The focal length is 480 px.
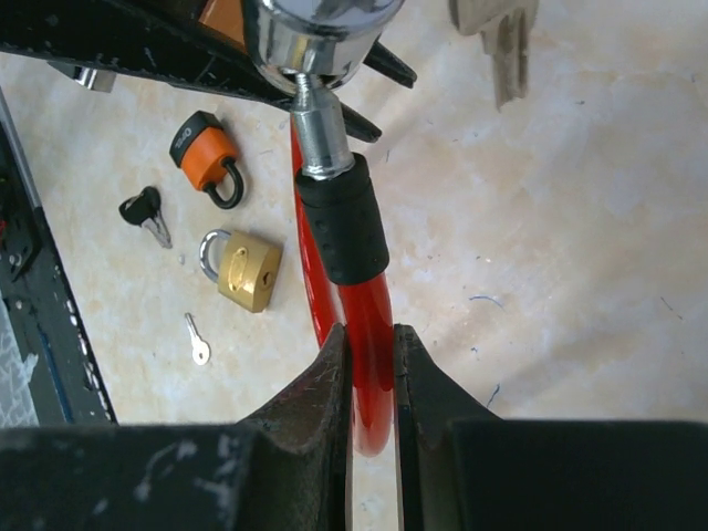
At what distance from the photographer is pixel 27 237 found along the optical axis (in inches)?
21.61

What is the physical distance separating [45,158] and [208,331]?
1.060ft

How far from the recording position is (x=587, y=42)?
22.1 cm

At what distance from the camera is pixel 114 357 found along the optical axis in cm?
46.2

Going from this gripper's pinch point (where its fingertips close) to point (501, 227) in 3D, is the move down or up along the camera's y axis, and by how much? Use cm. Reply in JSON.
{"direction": "up", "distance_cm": 4.2}

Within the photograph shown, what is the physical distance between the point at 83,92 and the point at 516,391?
50.1cm

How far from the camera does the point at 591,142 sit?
220 millimetres

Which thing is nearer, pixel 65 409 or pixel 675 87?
pixel 675 87

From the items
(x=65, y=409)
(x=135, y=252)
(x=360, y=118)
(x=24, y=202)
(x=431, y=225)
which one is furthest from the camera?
(x=24, y=202)

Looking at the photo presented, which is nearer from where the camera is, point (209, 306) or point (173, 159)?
point (209, 306)

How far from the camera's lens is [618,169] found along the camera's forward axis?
21.2 cm

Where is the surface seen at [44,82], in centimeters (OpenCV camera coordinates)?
(-33.7, -20.1, 55.0)

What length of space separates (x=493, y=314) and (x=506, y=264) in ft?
0.089

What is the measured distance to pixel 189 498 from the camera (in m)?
0.031

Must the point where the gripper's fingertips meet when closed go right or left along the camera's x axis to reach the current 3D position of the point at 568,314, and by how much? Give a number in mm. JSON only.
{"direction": "right", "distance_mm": 96}

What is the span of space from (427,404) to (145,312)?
0.400 metres

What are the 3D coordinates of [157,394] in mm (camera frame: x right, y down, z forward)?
(-167, 110, 422)

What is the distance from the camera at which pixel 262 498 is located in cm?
3.5

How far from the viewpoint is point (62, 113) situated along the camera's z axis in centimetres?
52.6

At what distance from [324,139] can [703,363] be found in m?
0.194

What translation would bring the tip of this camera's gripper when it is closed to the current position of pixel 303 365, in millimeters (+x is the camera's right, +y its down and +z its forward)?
(-42, 46, 176)

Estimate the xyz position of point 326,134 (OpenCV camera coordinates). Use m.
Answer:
(-0.005, -0.026, 0.097)

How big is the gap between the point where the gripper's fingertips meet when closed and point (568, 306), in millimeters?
123

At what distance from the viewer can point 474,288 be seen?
10.01 inches

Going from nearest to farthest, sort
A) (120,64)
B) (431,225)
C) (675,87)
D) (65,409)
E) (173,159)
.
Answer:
(120,64) → (675,87) → (431,225) → (173,159) → (65,409)

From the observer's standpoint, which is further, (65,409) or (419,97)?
(65,409)

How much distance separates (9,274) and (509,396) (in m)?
0.578
